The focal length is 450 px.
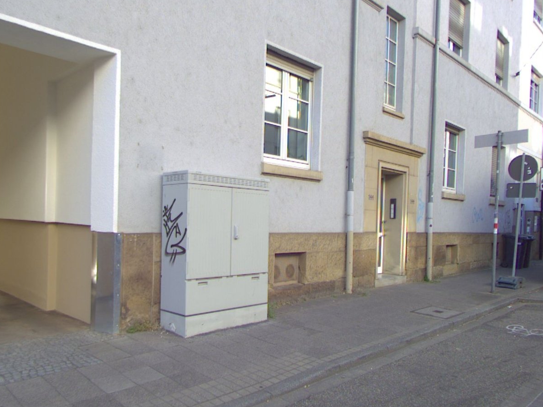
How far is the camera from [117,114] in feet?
16.4

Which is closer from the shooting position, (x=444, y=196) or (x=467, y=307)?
(x=467, y=307)

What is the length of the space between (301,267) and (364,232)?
6.08 ft

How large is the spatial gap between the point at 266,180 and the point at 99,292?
9.61 feet

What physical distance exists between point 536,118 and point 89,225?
18.3m

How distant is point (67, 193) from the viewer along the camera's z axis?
577 cm

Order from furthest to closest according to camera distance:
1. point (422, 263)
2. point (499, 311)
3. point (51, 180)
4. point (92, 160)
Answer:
point (422, 263) > point (499, 311) > point (51, 180) > point (92, 160)

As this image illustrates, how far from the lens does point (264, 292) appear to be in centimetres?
680

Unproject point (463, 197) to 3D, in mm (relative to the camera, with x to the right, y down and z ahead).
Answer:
(5180, -141, 12902)

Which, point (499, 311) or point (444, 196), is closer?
point (499, 311)

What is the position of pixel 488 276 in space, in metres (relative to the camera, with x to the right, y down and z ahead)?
(5.45, 1.79, 12.01)

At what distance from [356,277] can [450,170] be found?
5493mm

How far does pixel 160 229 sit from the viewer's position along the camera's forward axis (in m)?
5.41

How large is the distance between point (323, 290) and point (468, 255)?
687 cm

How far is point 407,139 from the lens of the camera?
10.5m

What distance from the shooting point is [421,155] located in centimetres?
1085

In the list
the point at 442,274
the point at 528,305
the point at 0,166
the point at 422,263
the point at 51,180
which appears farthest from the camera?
the point at 442,274

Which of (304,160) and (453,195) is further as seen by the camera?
(453,195)

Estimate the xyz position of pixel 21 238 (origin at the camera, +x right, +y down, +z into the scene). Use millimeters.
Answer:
(-3905, 517, 6697)

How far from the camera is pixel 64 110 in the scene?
5.85 meters

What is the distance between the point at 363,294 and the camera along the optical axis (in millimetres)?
8218

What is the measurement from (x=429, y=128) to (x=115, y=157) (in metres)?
8.44

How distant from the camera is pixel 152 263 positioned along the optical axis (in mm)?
5277
